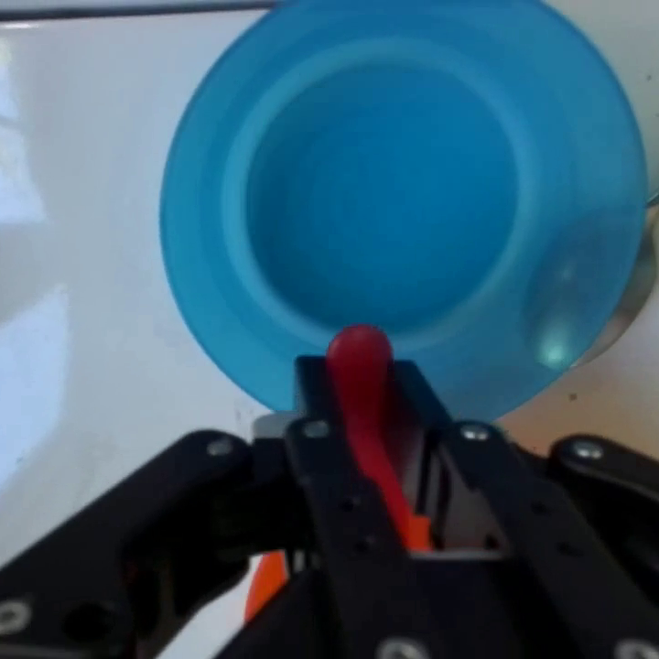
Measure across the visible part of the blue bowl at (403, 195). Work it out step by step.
Real size ≈ 13.0 cm
Opposite edges: (161, 209), (643, 209)
Size in the image = 643 - 161 = 482 px
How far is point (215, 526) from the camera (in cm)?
11.7
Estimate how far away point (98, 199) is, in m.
0.226
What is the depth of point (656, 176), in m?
0.202
